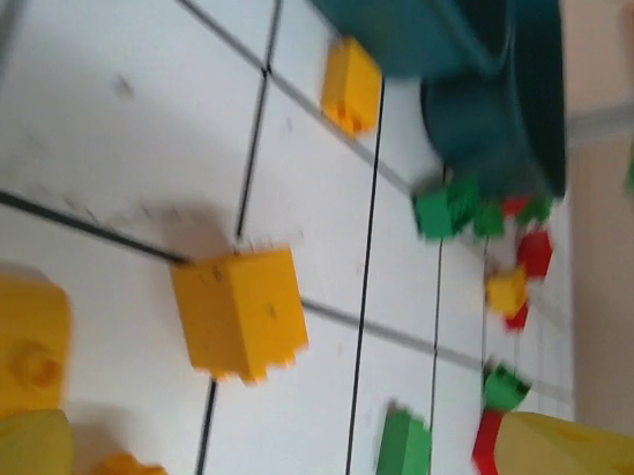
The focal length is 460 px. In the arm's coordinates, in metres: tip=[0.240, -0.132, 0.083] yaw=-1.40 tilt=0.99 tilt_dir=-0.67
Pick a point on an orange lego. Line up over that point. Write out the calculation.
Orange lego: pixel (239, 311)
Spot straight below the gripper: (103, 397)
Gap right in the picture ≈ 0.029 m
Gap up in the picture ≈ 0.026 m
Picture right, in the arm's axes = (cos(yaw), sin(yaw)) = (cos(-1.40), sin(-1.40)) = (0.170, -0.985)
Picture up, in the arm's axes = (-sin(yaw), cos(yaw)) = (0.985, 0.170)
Move = gap right × picture right + gap up × picture up = 0.029 × (0.170, -0.985) + 0.026 × (0.985, 0.170) = (0.031, -0.024) m
New position = tip + move = (0.240, -0.132) + (0.031, -0.024) = (0.271, -0.156) m
Length of the move = √(0.031² + (-0.024)²) = 0.039 m
Lined up before the move (within 0.02 m)? 0.039 ≥ 0.02, so no
